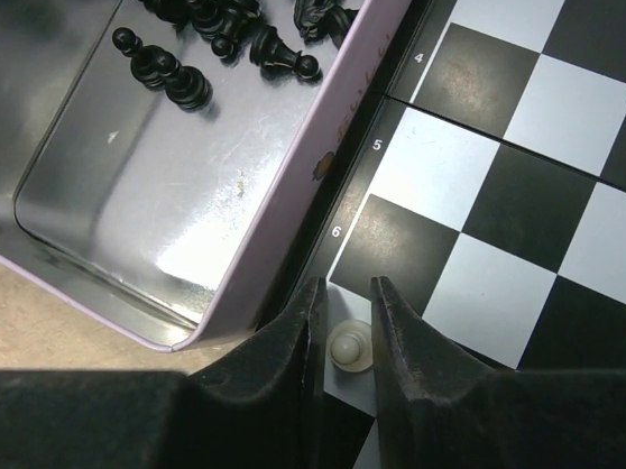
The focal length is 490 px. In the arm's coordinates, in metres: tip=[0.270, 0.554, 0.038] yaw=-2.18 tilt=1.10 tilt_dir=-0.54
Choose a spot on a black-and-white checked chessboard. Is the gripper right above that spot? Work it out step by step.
Black-and-white checked chessboard: at (577, 205)
Going straight down, the gripper lands at: (351, 288)
Offset right in the picture ~ 0.070 m
Offset up in the picture ~ 0.025 m
Picture right, in the arm's axes = (cos(yaw), sin(yaw)) = (cos(-2.18), sin(-2.18)) = (-0.572, -0.820)
Picture up, in the arm's axes = (-sin(yaw), cos(yaw)) = (0.820, -0.572)
Move = offset right * picture right + offset up * picture up = 0.070 * (-0.572, -0.820) + 0.025 * (0.820, -0.572) = (-0.020, -0.072) m
New position = tip + move = (0.270, 0.554) + (-0.020, -0.072) = (0.250, 0.482) m
Distance to move = sqrt((-0.020)**2 + (-0.072)**2) = 0.075 m
Lined up (within 0.02 m)? 0.075 >= 0.02, so no
